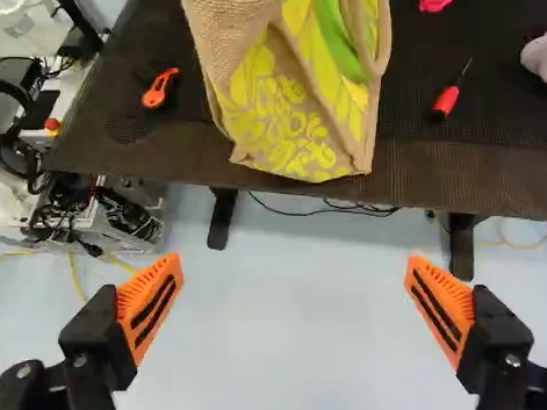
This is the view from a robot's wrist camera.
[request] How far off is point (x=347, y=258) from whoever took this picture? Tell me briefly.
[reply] Close to 992 mm.
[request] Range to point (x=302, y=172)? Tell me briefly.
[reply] Around 367 mm.
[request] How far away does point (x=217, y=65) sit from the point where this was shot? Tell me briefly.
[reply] Estimated at 186 mm.
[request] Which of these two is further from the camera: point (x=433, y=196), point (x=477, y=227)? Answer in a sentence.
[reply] Point (x=477, y=227) is further away.
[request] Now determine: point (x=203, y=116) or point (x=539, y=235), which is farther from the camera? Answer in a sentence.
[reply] Point (x=539, y=235) lies farther out.
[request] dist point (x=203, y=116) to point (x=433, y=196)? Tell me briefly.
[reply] approx 397 mm
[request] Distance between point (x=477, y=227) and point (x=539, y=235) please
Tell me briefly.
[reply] Best guess: 220 mm.
